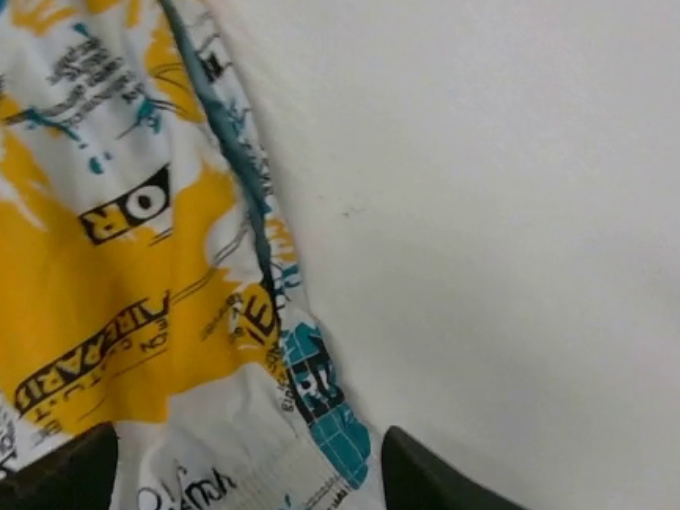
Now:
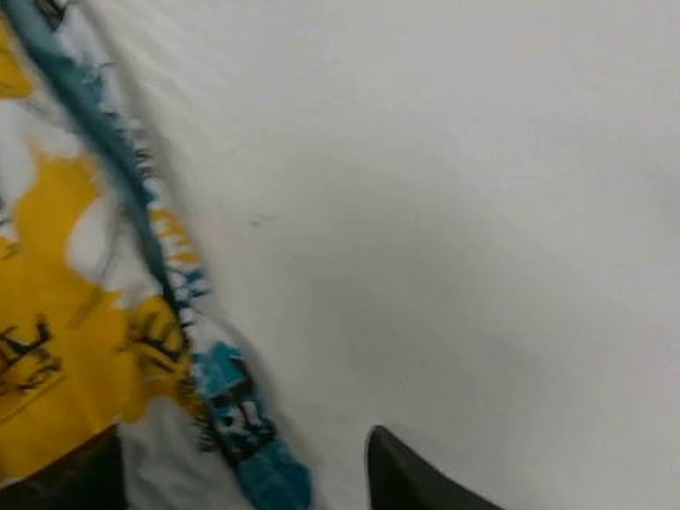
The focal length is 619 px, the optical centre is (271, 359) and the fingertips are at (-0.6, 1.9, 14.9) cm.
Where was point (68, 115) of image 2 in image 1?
[218, 142]
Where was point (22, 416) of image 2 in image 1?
[142, 367]
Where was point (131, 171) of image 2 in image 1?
[255, 189]
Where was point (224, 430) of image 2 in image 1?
[302, 392]
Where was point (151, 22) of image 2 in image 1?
[269, 52]
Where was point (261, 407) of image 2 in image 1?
[332, 375]
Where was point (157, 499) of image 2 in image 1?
[245, 445]
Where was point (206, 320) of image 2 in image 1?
[294, 306]
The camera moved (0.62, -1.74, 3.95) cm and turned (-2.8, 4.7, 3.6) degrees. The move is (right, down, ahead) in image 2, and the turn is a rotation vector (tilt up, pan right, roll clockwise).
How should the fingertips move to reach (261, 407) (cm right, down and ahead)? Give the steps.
In image 1: (332, 375)
Lens distortion: small
Without the rotation = (332, 375) rotated by (2.8, -4.7, -3.6) degrees = (281, 342)
Parallax in y = 342 - 407 = -65 px
Pixels from centre = 342 - 359 = -17 px
Depth = (focal length · move down - pixels from centre · move ahead) / parallax = (619 · (-1.74) - (-17) · 3.95) / (-65) = (-1077.06 - (-67.15)) / (-65) = -1009.91 / (-65) = 15.5 cm
Right of the camera = (x - centre x) · depth / focal length = (261 - 271) · 15.5 / 619 = -0.3 cm
Down from the camera = (y - centre y) · depth / focal length = (407 - 359) · 15.5 / 619 = 1.2 cm
From the fingertips = (right, down, depth) - fingertips = (-0.3, 1.2, 15.5) - (-0.6, 1.9, 14.9) = (0.3, -0.7, 0.6) cm
Is that point where the fingertips would close? maybe
